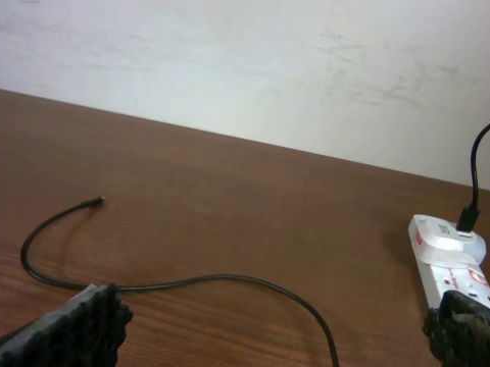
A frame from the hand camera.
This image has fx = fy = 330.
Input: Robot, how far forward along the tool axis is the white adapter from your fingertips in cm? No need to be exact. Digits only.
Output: 21
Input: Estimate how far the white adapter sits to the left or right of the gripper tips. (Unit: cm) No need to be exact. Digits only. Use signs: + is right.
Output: +17
